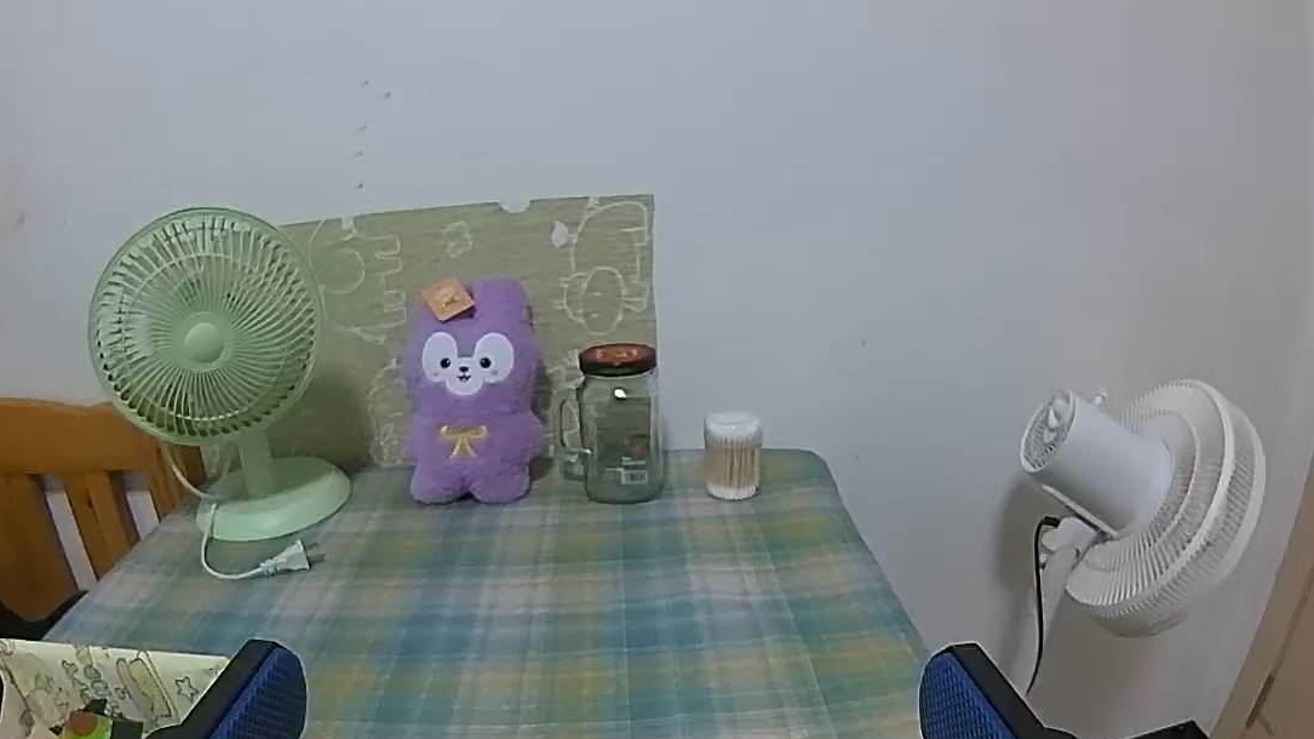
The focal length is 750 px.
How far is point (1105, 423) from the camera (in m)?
0.633
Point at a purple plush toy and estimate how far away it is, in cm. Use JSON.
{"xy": [471, 371], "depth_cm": 70.6}
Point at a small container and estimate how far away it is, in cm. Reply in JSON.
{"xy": [619, 376], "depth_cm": 67.2}
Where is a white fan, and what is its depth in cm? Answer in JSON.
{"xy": [1158, 480], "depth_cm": 61.6}
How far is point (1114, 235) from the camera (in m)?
0.730
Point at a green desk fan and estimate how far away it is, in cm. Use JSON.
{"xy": [208, 305], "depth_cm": 56.0}
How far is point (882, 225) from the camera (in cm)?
73.6
